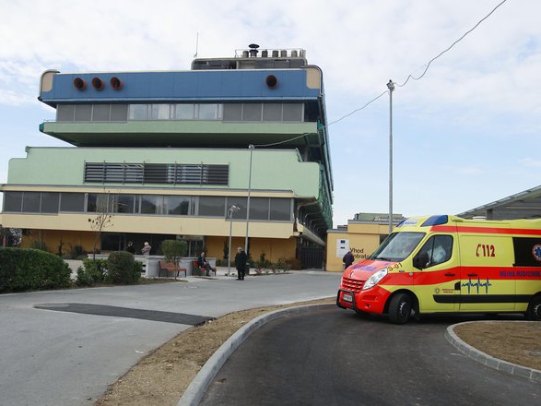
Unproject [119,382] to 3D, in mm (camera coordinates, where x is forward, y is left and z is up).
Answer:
(6007, 1707, -2025)

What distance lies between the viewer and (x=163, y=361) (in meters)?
7.04

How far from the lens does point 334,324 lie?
1179 centimetres

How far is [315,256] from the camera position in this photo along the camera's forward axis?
48544 mm

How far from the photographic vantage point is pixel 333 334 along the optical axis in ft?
33.9

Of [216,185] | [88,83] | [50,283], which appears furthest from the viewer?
[88,83]

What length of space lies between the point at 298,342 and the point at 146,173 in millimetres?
40585

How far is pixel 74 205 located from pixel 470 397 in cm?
4567

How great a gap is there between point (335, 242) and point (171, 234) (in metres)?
14.7

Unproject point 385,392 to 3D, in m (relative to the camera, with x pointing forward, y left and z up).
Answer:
(6.19, -1.35, -2.22)

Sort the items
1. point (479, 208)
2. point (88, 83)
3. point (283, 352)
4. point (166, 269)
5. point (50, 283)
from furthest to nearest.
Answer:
point (88, 83) → point (166, 269) → point (479, 208) → point (50, 283) → point (283, 352)

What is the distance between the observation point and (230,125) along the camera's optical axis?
169 ft

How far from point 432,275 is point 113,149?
4119 centimetres

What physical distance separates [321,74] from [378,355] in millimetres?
45392

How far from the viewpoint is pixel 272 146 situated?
53.9 metres

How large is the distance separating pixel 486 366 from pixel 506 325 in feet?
13.4

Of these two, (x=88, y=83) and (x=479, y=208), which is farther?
(x=88, y=83)

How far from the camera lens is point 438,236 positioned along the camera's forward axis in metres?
12.6

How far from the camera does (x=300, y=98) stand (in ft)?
165

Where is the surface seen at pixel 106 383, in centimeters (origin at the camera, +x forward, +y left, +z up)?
(598, 184, -202)

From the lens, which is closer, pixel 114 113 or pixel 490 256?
pixel 490 256

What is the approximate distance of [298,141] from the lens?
51.9 metres

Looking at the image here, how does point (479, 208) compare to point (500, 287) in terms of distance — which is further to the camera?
point (479, 208)
